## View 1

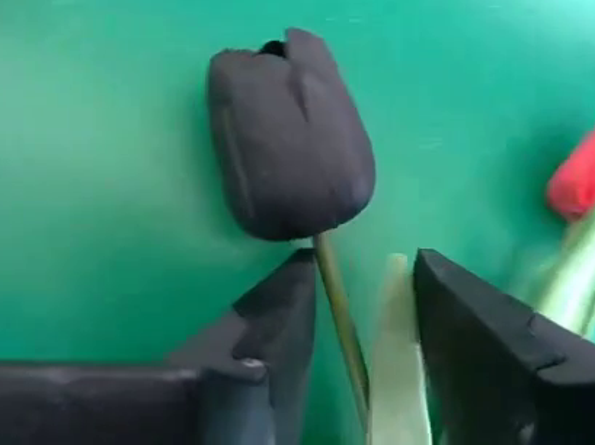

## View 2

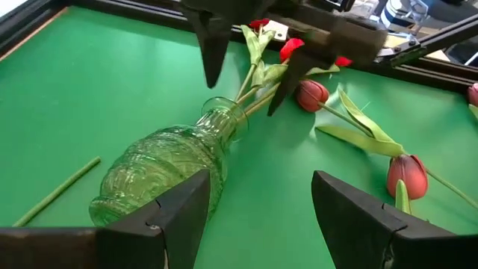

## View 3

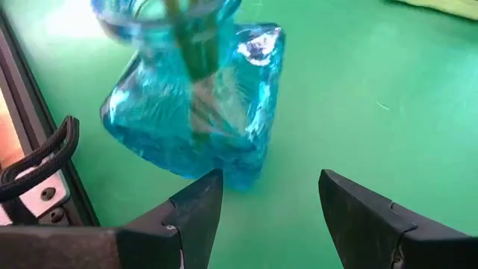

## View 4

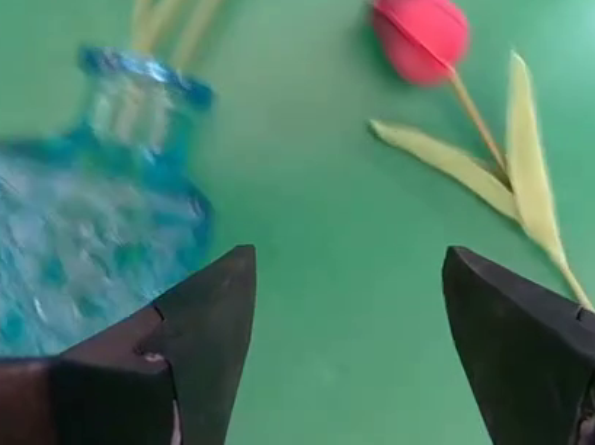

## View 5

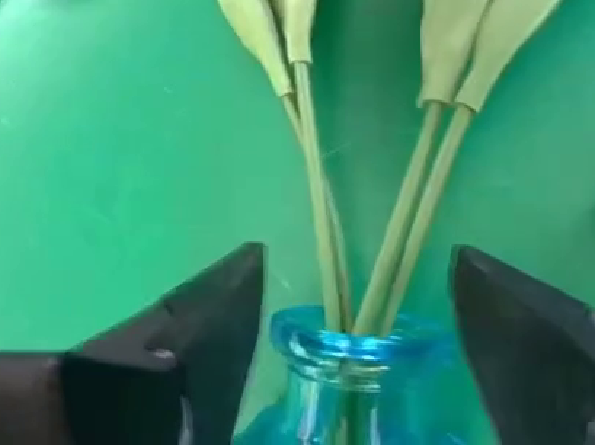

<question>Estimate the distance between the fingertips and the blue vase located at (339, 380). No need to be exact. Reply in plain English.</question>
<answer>Approximately 0.04 m.</answer>
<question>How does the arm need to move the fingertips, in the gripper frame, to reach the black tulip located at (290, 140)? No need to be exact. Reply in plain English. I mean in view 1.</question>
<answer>Shift 0.01 m left, 0.03 m up and 0.01 m back.</answer>
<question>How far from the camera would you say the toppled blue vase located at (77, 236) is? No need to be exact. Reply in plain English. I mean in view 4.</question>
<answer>It's roughly 0.19 m from the lens.</answer>
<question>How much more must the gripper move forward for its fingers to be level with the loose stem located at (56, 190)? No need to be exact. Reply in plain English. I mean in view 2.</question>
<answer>Approximately 0.06 m.</answer>
